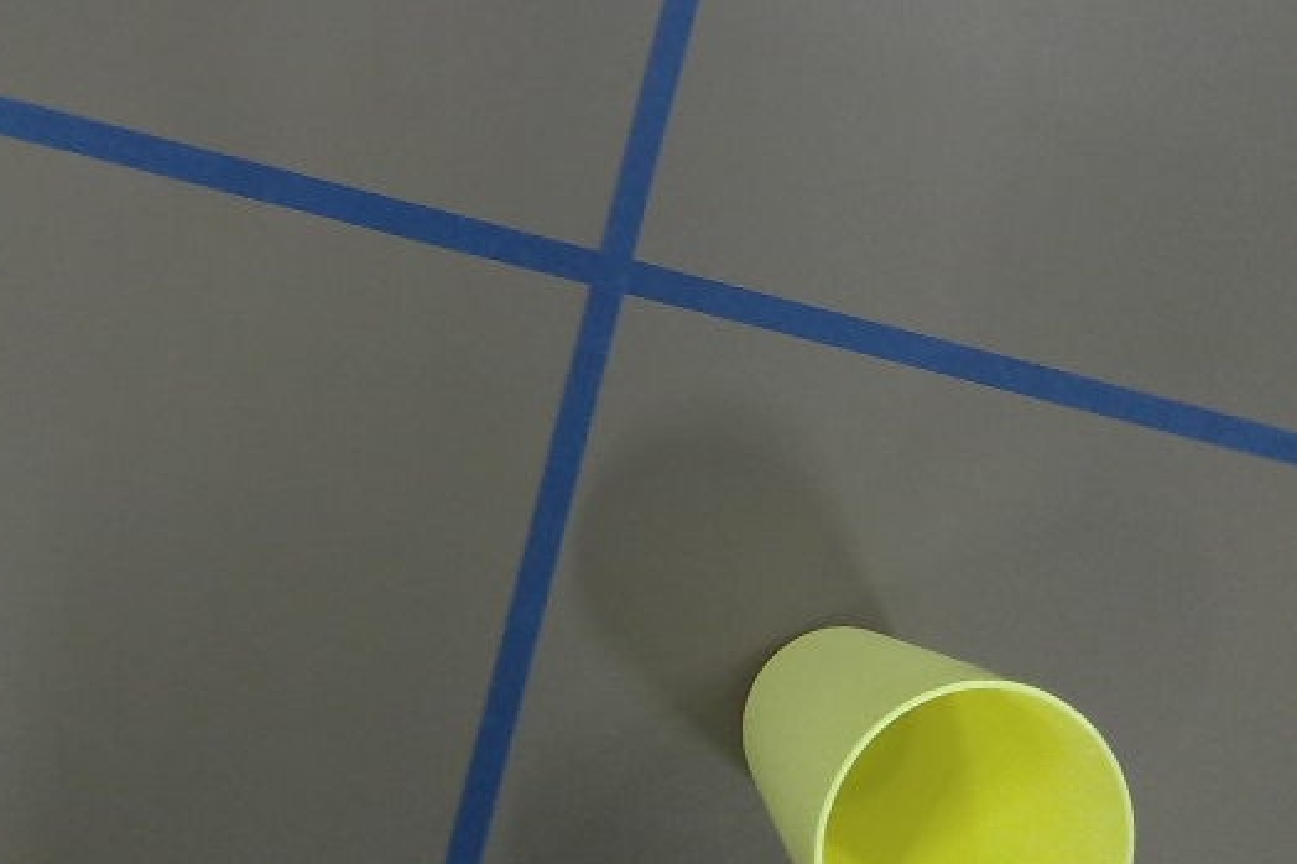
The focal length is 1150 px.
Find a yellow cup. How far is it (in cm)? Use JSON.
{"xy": [929, 783], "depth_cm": 32.3}
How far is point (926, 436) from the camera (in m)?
0.340
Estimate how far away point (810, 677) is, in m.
0.301
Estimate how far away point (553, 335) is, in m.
0.325
